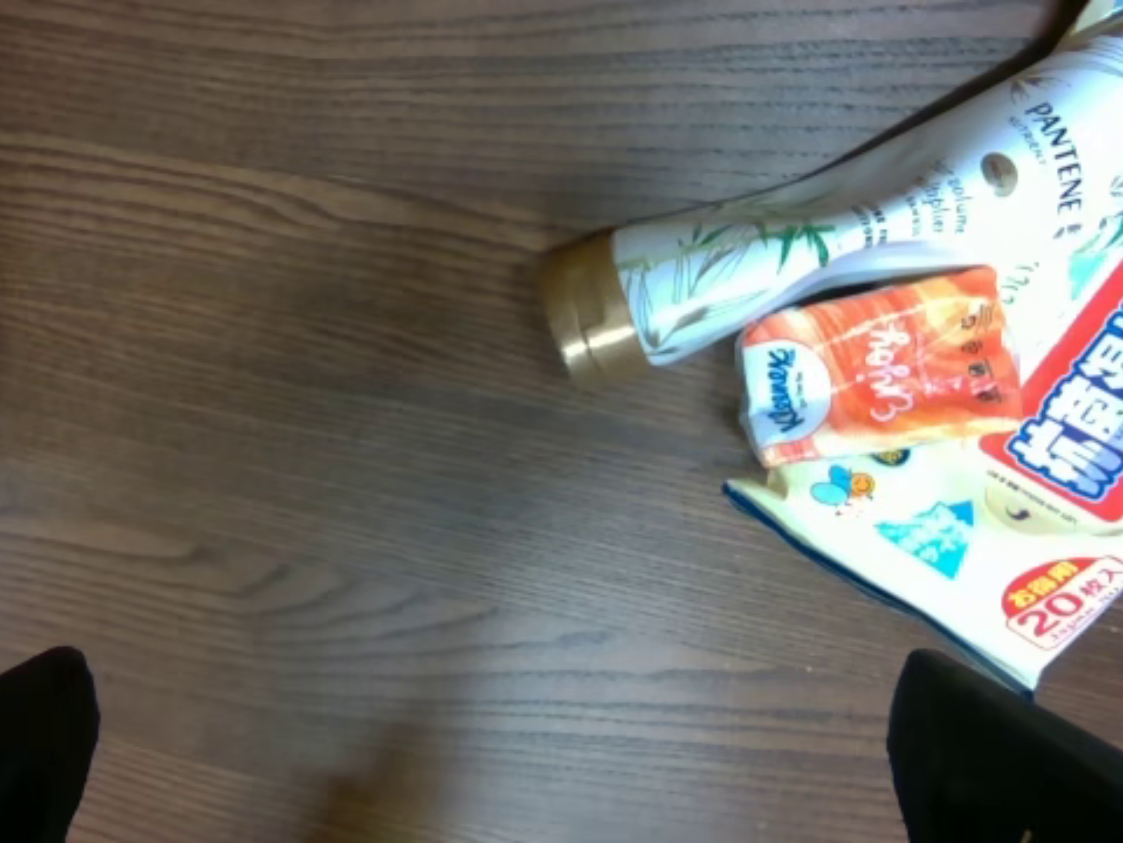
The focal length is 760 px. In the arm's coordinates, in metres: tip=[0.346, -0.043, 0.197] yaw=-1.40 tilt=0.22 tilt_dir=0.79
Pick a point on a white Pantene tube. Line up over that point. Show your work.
White Pantene tube: at (1072, 165)
Going straight down, the gripper lands at: (546, 366)
Gap right in the image ≈ 0.138 m
Gap up in the image ≈ 0.073 m
Image right, in the arm's axes = (cos(yaw), sin(yaw)) = (cos(-1.40), sin(-1.40)) = (0.170, -0.985)
Image up, in the arm's axes = (-sin(yaw), cos(yaw)) = (0.985, 0.170)
Move = gap right × image right + gap up × image up = 0.138 × (0.170, -0.985) + 0.073 × (0.985, 0.170) = (0.095, -0.124) m
Target = tip + move = (0.346, -0.043) + (0.095, -0.124) = (0.441, -0.167) m
Length of the move = √(0.095² + (-0.124)²) = 0.156 m
Already lined up (within 0.02 m)? 0.156 ≥ 0.02, so no
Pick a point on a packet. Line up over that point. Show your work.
Packet: at (880, 371)
Going straight down, the gripper lands at: (546, 366)
Gap right in the image ≈ 0.105 m
Gap up in the image ≈ 0.012 m
Image right, in the arm's axes = (cos(yaw), sin(yaw)) = (cos(-1.40), sin(-1.40)) = (0.170, -0.985)
Image up, in the arm's axes = (-sin(yaw), cos(yaw)) = (0.985, 0.170)
Move = gap right × image right + gap up × image up = 0.105 × (0.170, -0.985) + 0.012 × (0.985, 0.170) = (0.030, -0.101) m
Target = tip + move = (0.346, -0.043) + (0.030, -0.101) = (0.376, -0.144) m
Length of the move = √(0.030² + (-0.101)²) = 0.105 m
Already lined up (within 0.02 m)? 0.105 ≥ 0.02, so no
